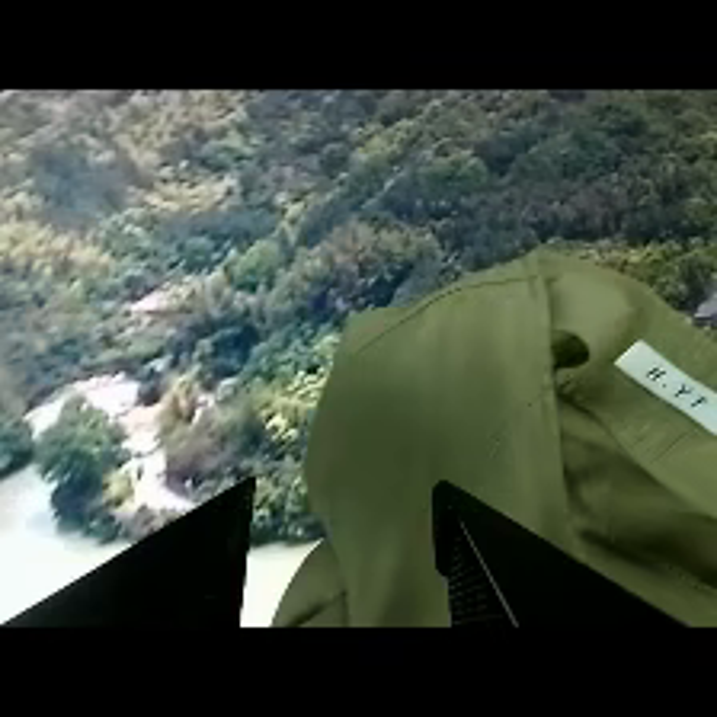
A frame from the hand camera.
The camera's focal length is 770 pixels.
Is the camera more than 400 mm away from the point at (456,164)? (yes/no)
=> No
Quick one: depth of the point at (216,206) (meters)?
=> 0.236 m
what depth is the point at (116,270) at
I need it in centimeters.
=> 22.6 cm
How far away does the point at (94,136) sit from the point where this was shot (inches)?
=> 9.5 in
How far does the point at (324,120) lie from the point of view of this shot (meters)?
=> 0.248 m
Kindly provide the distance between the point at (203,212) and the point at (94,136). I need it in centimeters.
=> 4.4 cm
